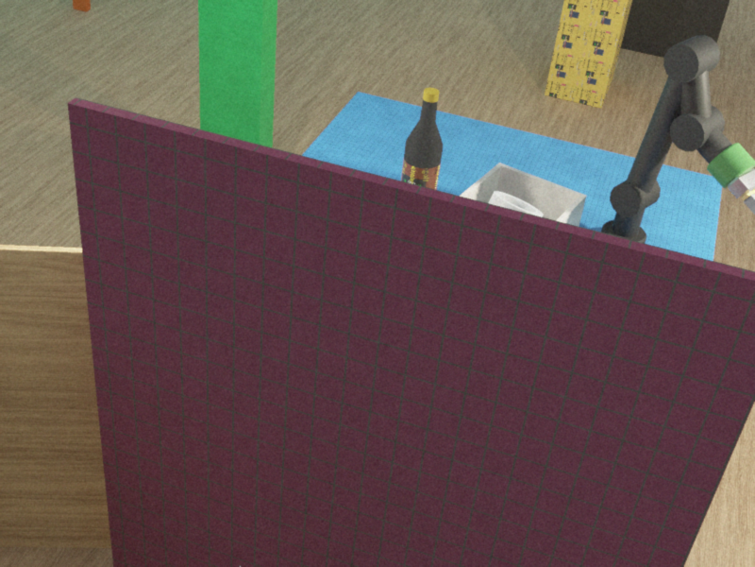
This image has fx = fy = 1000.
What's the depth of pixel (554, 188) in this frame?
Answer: Approximately 2.05 m.
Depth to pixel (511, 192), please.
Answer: Approximately 2.12 m.
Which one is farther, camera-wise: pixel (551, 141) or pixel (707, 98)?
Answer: Pixel (551, 141).
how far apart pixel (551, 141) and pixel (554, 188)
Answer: Approximately 0.45 m.
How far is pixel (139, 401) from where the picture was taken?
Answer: Approximately 1.63 m.
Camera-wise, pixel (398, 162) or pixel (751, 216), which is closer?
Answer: Pixel (398, 162).
